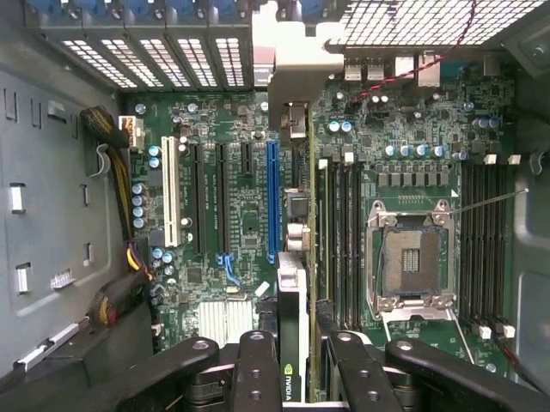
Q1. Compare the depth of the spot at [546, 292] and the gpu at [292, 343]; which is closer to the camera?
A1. the gpu at [292, 343]

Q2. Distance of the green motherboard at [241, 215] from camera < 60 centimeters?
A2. yes

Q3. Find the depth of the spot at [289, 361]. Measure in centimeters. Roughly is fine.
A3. 13 centimeters

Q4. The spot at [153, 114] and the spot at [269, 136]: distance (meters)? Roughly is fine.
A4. 0.09 meters

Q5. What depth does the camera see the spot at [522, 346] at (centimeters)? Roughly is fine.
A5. 28 centimeters

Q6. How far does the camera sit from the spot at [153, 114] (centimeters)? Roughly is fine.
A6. 27 centimeters

